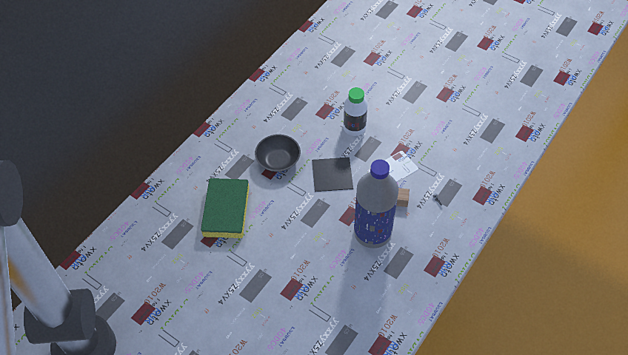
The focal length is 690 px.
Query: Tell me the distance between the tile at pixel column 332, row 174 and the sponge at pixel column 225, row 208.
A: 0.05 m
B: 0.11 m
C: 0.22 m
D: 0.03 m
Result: C: 0.22 m
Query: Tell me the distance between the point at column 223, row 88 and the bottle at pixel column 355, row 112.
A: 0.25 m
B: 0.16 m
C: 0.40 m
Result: C: 0.40 m
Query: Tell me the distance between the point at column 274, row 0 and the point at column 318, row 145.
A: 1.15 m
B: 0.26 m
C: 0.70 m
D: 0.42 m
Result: D: 0.42 m
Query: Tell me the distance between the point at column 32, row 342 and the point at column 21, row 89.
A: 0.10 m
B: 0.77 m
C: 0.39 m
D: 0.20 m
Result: C: 0.39 m
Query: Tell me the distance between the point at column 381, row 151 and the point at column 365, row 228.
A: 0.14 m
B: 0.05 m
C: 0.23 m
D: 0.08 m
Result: C: 0.23 m
